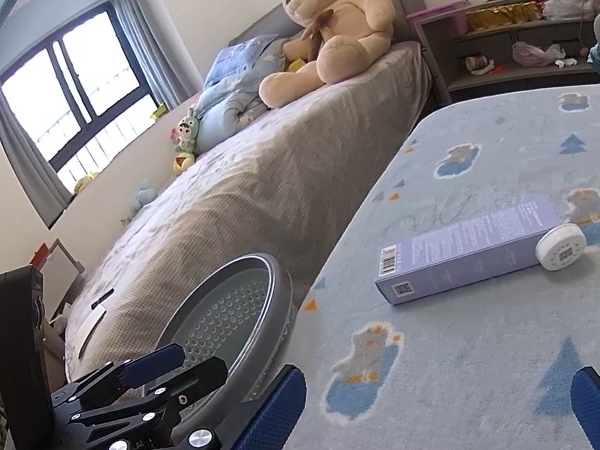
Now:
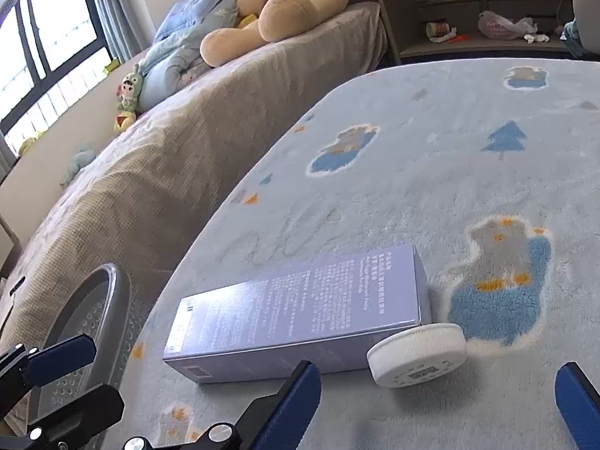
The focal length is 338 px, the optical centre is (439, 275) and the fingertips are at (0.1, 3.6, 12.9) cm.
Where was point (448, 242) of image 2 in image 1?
[555, 204]
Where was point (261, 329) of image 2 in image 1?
[466, 245]
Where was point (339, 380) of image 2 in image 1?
[509, 277]
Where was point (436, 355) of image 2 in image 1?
[574, 236]
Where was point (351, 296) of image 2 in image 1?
[520, 221]
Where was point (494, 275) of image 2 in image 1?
[586, 216]
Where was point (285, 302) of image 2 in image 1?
[477, 230]
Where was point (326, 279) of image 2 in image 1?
[500, 217]
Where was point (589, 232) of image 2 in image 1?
out of view
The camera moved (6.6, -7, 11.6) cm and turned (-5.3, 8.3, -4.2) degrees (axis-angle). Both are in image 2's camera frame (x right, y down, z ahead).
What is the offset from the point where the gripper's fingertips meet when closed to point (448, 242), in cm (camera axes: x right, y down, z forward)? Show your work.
Match in image 1: (555, 204)
Lens distortion: too large to triangulate
Estimated depth ~ 19.3 cm
Right of the camera = (x - centre x) * depth / focal length = (448 - 439) * 19.3 / 338 = 0.5 cm
Down from the camera = (y - centre y) * depth / focal length = (242 - 275) * 19.3 / 338 = -1.9 cm
From the fingertips = (right, down, depth) - fingertips = (0.5, -1.9, 19.3) - (0.1, 3.6, 12.9) = (0.4, -5.5, 6.4) cm
Would the fingertips close on that exact spot? no
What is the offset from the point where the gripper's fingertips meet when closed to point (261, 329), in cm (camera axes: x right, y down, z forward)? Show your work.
Match in image 1: (466, 245)
Lens distortion: too large to triangulate
Estimated depth ~ 13.6 cm
Right of the camera ~ -8.1 cm
Down from the camera ~ 2.4 cm
From the fingertips = (right, down, depth) - fingertips = (-8.1, 2.4, 13.6) - (0.1, 3.6, 12.9) = (-8.2, -1.2, 0.7) cm
Would the fingertips close on that exact spot? no
